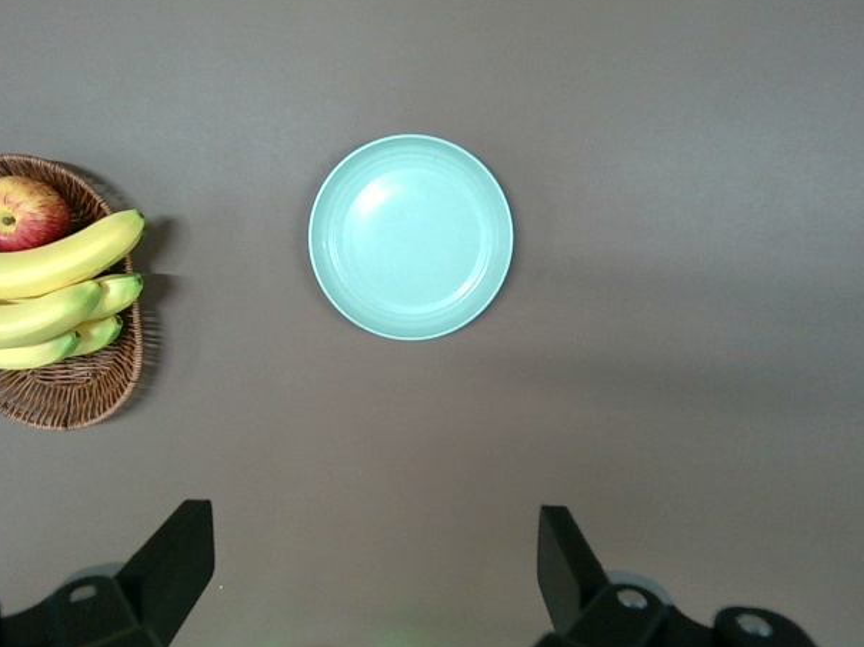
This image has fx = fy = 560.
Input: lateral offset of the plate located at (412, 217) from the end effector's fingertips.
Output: right by 1.0 cm
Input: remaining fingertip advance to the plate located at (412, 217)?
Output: 40.2 cm
